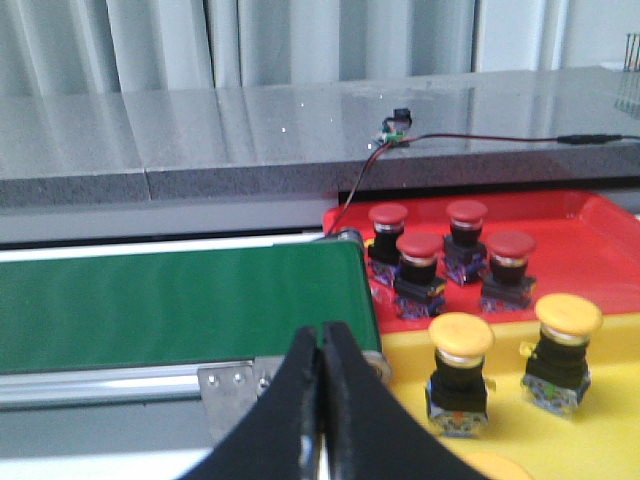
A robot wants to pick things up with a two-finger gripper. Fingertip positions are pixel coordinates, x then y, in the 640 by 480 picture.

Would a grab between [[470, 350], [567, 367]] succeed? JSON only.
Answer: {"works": false, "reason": "finger_hits_object"}

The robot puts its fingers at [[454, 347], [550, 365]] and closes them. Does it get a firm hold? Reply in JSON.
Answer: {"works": false, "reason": "finger_hits_object"}

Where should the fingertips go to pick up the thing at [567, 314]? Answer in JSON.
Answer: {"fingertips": [[523, 321], [607, 379]]}

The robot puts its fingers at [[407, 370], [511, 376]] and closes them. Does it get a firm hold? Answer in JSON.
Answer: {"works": true}

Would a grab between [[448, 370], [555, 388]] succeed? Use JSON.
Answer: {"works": false, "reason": "finger_hits_object"}

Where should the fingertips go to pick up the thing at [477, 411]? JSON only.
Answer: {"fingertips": [[409, 362], [510, 377]]}

